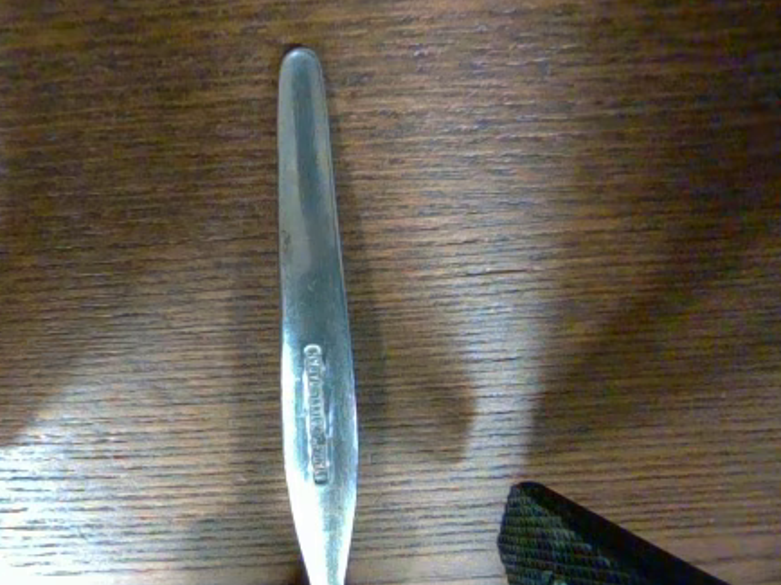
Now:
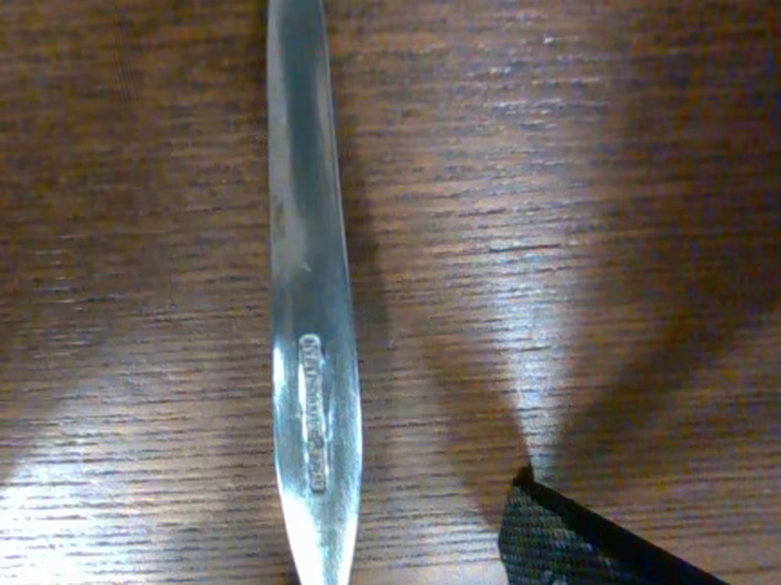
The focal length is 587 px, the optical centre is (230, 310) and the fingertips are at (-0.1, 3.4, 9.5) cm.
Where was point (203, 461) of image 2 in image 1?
[219, 457]
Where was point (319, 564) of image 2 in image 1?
[321, 547]
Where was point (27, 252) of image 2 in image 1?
[74, 274]
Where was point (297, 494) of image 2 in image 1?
[302, 483]
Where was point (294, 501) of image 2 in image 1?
[299, 491]
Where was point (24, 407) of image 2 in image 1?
[64, 408]
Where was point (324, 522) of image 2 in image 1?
[326, 510]
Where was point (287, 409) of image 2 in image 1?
[293, 409]
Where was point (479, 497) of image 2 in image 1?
[465, 492]
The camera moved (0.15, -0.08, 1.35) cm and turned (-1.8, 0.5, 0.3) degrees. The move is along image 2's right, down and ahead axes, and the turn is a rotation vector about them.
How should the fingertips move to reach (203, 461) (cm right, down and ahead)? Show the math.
Match in image 1: (219, 457)
Lens distortion: small
Corrected for the turn = (219, 457) rotated by (1.8, -0.5, -0.3) degrees = (215, 438)
Disparity in y = 438 − 461 = -23 px
Pixels from centre = 438 − 310 = 128 px
Depth = (focal length × move down − pixels from centre × move ahead) / disparity = (587 × (-0.08) − 128 × 1.35) / (-23) = (-46.96 − 172.8) / (-23) = -219.76 / (-23) = 9.6 cm
Right of the camera = (x − centre x) × depth / focal length = (203 − 230) × 9.6 / 587 = -0.4 cm
Down from the camera = (y − centre y) × depth / focal length = (461 − 310) × 9.6 / 587 = 2.5 cm
From the fingertips = (right, down, depth) − fingertips = (-0.4, 2.5, 9.6) − (-0.1, 3.4, 9.5) = (-0.3, -0.9, 0.1) cm
Between the fingers? yes
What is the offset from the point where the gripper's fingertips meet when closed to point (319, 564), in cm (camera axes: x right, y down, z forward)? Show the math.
Match in image 1: (321, 547)
Lens distortion: small
Corrected for the turn = (321, 547) rotated by (1.8, -0.5, -0.3) degrees = (316, 525)
Disparity in y = 525 − 564 = -39 px
Pixels from centre = 525 − 310 = 215 px
Depth = (focal length × move down − pixels from centre × move ahead) / disparity = (587 × (-0.08) − 215 × 1.35) / (-39) = (-46.96 − 290.25) / (-39) = -337.21 / (-39) = 8.6 cm
Right of the camera = (x − centre x) × depth / focal length = (319 − 230) × 8.6 / 587 = 1.3 cm
Down from the camera = (y − centre y) × depth / focal length = (564 − 310) × 8.6 / 587 = 3.7 cm
From the fingertips = (right, down, depth) − fingertips = (1.3, 3.7, 8.6) − (-0.1, 3.4, 9.5) = (1.4, 0.3, -0.9) cm
Between the fingers? yes
